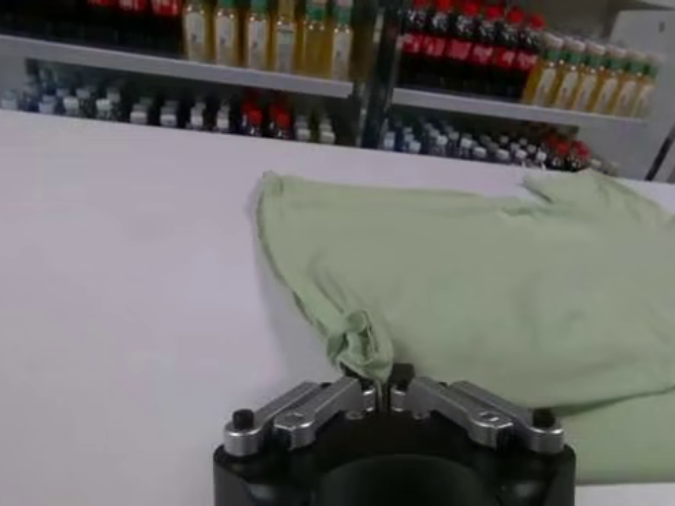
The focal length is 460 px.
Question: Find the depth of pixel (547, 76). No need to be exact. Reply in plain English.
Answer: Pixel (547, 76) sits about 131cm away.

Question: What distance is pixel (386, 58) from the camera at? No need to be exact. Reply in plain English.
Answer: Looks like 112cm.

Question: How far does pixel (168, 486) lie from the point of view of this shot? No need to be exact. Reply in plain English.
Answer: Approximately 20cm.

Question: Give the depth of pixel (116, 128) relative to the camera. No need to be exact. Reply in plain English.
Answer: Roughly 51cm.

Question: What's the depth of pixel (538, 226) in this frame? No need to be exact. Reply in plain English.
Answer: Roughly 48cm from the viewpoint.

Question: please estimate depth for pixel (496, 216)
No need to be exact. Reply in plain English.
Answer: Looks like 48cm.

